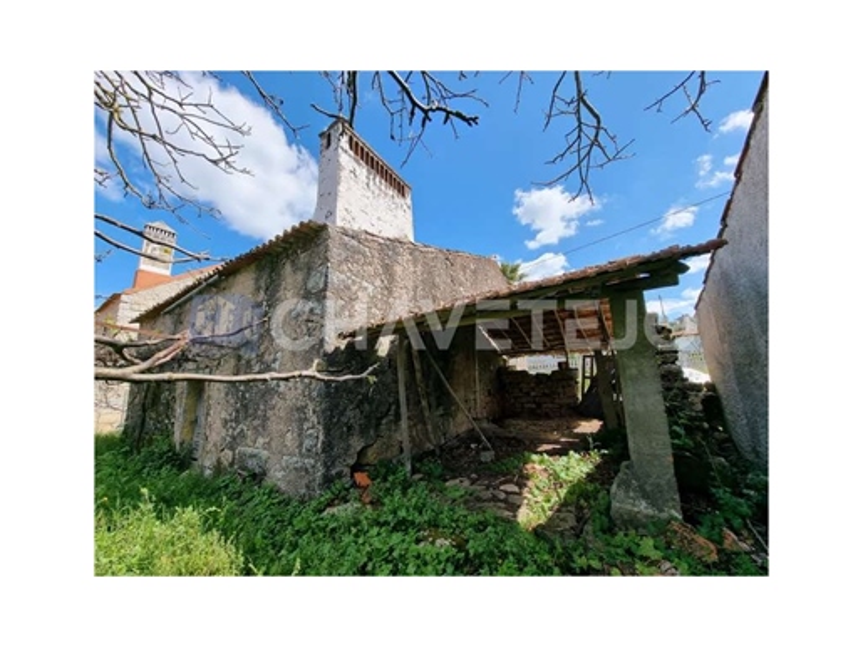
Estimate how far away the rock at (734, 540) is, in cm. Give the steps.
Edges: (722, 529), (749, 552)
Physical span ≈ 25.1 cm
Span in the image = sqrt((749 - 722)^2 + (552 - 529)^2) = 35 px
Focal length ≈ 340 px
Depth = focal length * physical span / span in the image = 340 * 25.1 / 35 = 243.8 cm
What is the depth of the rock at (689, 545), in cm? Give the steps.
Edges: (667, 529), (718, 555)
Physical span ≈ 40.4 cm
Span in the image = sqrt((718 - 667)^2 + (555 - 529)^2) = 57 px
Depth = focal length * physical span / span in the image = 340 * 40.4 / 57 = 241.0 cm
